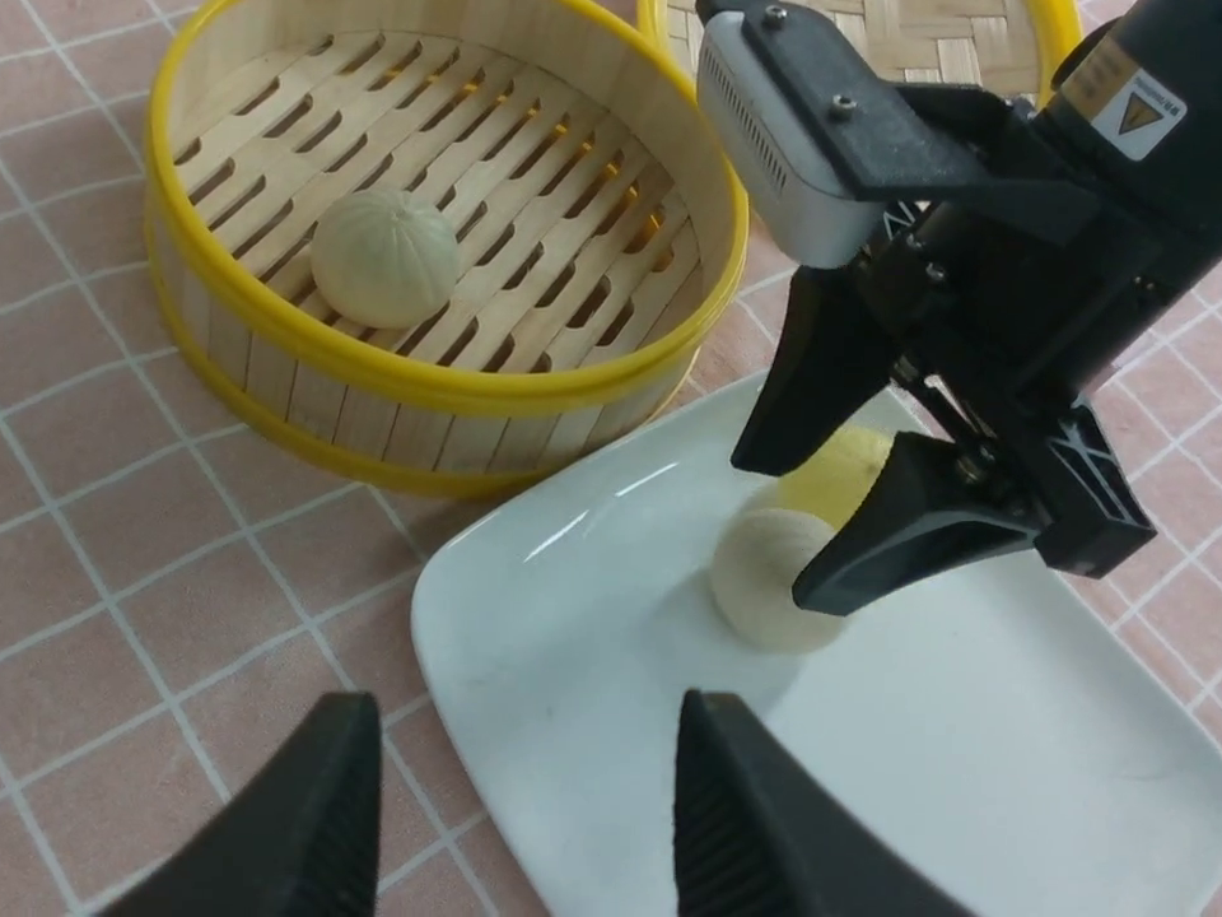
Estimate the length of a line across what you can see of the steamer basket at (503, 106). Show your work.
Physical span ~ 21.1 cm
Opposite edges: (149, 248), (744, 248)
Span in the image = 744 - 149 = 595 px
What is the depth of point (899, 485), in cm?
29.5
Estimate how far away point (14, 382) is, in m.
0.395
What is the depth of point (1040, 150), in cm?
24.2
